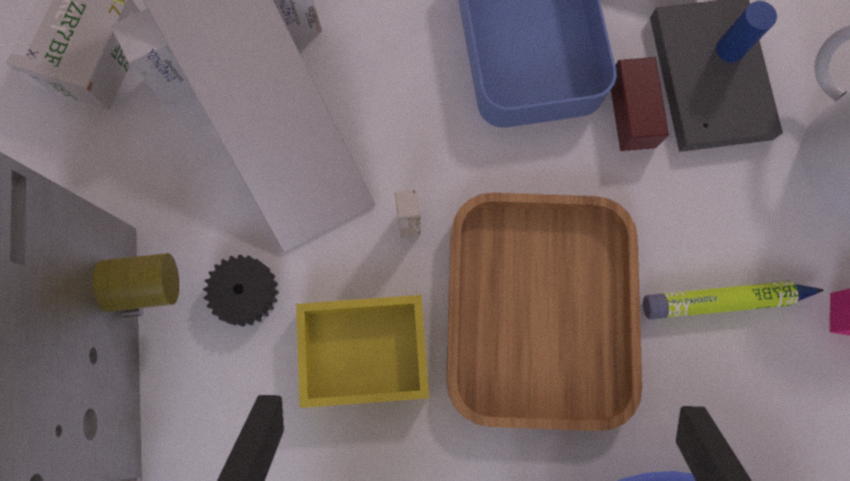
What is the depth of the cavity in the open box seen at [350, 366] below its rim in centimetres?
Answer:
2.0 cm
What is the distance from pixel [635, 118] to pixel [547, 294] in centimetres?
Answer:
14.2 cm
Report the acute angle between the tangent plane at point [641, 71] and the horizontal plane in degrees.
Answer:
0 degrees
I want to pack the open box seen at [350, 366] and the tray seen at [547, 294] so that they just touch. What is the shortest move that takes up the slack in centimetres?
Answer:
1.3 cm
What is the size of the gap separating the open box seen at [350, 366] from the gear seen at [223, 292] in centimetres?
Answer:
1.9 cm
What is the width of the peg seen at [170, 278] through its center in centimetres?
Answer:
3.4 cm
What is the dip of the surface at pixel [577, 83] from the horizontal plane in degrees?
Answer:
0 degrees
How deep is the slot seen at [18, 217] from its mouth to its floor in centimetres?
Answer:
0.5 cm
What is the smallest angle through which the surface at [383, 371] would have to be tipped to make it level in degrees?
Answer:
0 degrees
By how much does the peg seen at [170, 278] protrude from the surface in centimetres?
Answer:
4.3 cm
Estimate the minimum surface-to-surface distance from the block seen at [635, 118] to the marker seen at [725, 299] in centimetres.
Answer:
11.1 cm
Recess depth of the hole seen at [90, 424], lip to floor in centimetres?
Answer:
0.4 cm
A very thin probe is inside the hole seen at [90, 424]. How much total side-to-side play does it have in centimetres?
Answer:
1.9 cm
